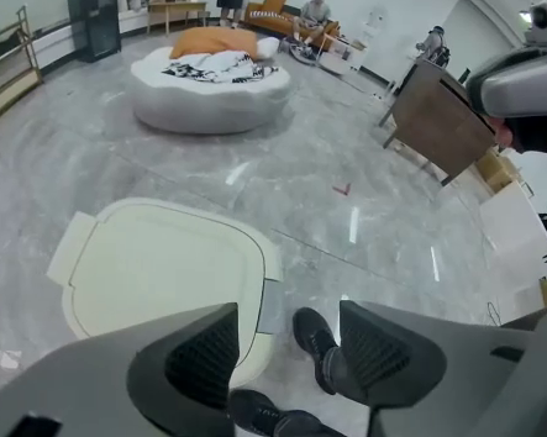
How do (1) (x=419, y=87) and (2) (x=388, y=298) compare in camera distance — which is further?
(1) (x=419, y=87)

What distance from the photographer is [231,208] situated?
2.359 ft

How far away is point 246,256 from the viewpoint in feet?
0.748

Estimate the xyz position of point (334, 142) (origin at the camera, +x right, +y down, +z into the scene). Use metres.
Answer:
(0.397, -0.506, 1.135)

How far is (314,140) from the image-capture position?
3.573 ft

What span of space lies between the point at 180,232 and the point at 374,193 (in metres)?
1.048

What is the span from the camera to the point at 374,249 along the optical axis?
2.550 feet

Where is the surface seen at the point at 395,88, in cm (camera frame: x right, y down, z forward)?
(224.8, -245.1, 259.8)

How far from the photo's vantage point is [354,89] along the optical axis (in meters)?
1.955

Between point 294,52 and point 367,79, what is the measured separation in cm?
154.8

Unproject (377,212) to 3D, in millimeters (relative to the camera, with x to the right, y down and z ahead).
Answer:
(552, -28, 902)

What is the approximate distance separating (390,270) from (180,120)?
1.185 metres

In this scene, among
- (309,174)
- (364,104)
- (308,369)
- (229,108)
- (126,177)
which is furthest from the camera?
(364,104)

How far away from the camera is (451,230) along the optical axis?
3.366 ft

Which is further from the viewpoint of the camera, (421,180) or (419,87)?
(421,180)

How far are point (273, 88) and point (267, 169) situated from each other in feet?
1.405

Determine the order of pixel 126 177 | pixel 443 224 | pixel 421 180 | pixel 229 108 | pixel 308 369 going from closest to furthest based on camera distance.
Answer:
pixel 308 369, pixel 126 177, pixel 229 108, pixel 443 224, pixel 421 180

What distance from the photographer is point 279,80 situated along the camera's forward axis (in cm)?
86.2

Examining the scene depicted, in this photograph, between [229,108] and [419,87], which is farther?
[419,87]

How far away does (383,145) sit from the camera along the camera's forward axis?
4.336 ft

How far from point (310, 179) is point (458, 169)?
4.640 ft

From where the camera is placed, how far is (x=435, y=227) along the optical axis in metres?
0.982

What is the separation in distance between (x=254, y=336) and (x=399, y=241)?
93.9 centimetres
